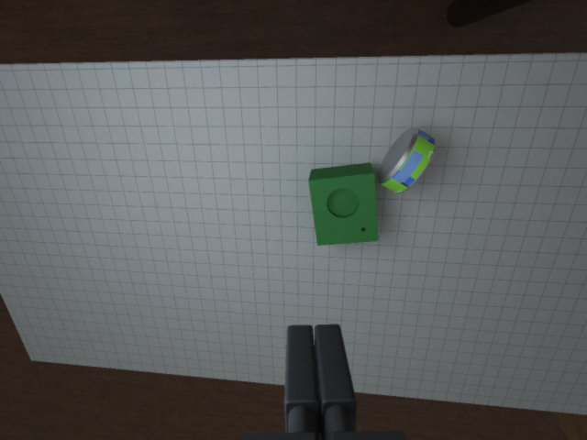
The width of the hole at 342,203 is 0.045 meters.
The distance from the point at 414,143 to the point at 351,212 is 0.127 meters.
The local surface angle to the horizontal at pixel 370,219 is 0°.
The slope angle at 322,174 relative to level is 89°.
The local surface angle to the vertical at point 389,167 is 1°.
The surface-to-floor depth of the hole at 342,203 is 0.009 meters.
